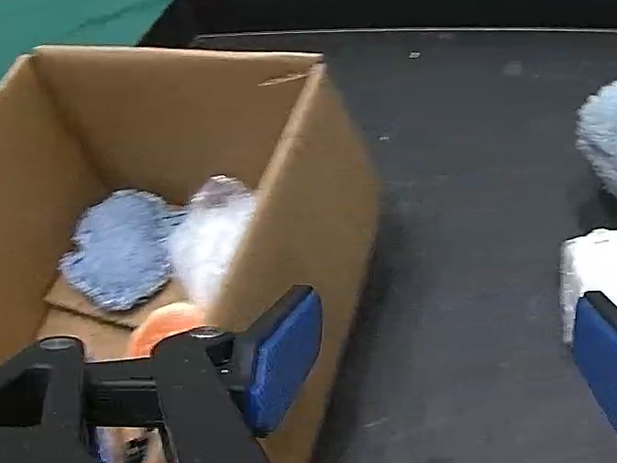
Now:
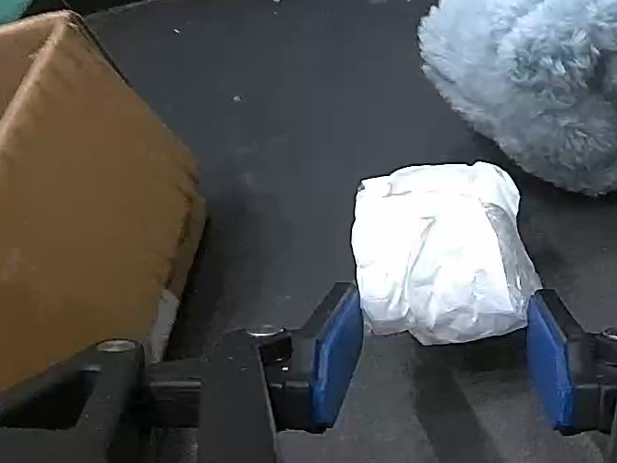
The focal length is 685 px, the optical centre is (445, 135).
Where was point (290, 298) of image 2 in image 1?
[450, 308]
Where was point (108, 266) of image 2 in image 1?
[335, 268]
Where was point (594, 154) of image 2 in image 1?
out of view
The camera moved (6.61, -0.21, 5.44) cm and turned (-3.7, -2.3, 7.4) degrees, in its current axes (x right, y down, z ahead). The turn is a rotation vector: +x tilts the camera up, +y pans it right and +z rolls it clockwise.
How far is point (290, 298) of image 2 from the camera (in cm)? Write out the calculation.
Same point in image 1: (450, 308)
Lens distortion: too large to triangulate
Depth ≈ 19.8 cm
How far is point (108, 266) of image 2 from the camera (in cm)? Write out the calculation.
Same point in image 1: (335, 268)
Lens distortion: too large to triangulate
Depth ≈ 16.0 cm
